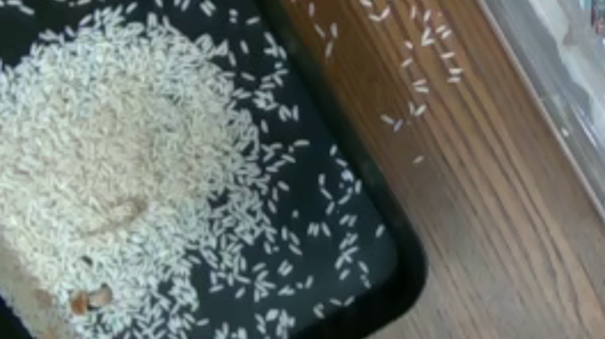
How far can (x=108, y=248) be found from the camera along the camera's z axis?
36.3cm

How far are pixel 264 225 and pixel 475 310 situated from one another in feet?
0.360

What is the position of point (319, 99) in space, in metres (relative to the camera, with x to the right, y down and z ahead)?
(0.009, -0.033, 0.358)

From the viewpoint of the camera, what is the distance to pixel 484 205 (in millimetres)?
355

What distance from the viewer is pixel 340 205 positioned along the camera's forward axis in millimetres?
357

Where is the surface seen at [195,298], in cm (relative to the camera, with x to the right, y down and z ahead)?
(-4.8, 6.1, 36.1)

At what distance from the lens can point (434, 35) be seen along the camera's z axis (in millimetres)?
356

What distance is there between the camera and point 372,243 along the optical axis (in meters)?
0.357

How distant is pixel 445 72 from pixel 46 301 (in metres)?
0.215

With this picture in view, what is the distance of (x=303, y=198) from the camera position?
35.8 cm

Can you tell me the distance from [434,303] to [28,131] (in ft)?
0.675

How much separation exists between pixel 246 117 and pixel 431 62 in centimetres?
9.2

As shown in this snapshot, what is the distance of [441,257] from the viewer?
357 millimetres

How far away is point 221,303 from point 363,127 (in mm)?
107

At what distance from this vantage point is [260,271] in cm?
36.0

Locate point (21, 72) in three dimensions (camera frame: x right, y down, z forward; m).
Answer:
(-0.127, -0.045, 0.365)

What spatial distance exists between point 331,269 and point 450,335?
0.067 metres

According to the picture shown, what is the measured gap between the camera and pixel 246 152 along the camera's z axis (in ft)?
1.179
